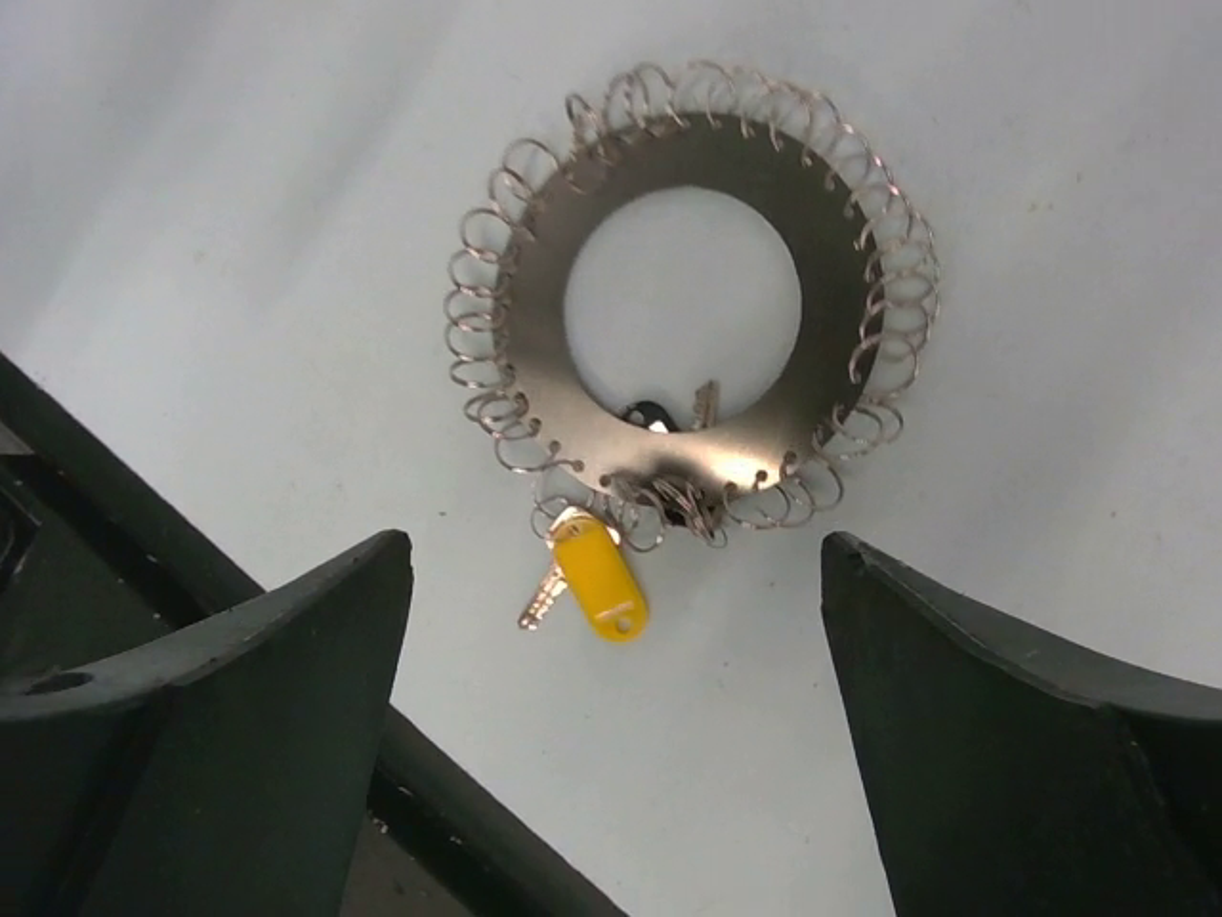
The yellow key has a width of 2 cm.
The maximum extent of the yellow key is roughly 5 cm.
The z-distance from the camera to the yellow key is 27 cm.
